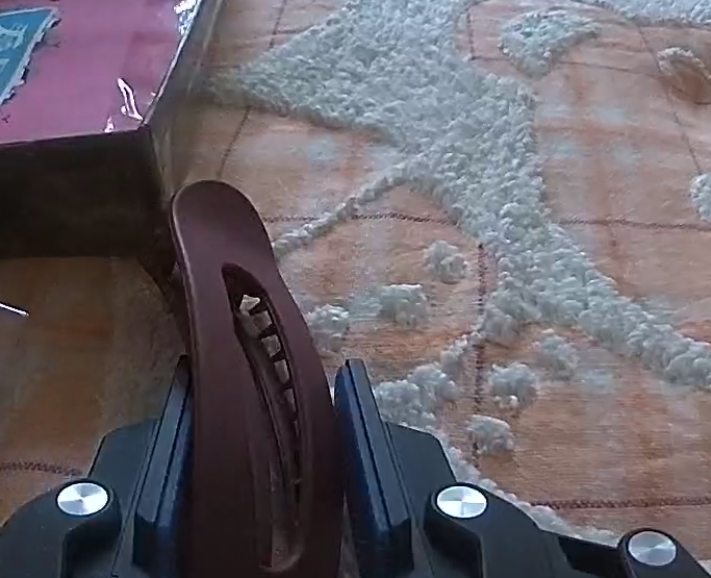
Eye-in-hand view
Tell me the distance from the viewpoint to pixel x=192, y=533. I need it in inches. Roughly 3.6 inches.
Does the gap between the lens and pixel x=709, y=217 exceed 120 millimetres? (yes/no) Yes
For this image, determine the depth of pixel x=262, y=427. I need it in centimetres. 10.6 centimetres or so.
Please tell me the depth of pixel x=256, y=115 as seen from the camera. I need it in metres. The depth is 0.197 metres.
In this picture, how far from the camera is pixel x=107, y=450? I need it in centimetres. Somewhere near 8.7 centimetres.
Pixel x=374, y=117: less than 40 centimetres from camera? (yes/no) Yes
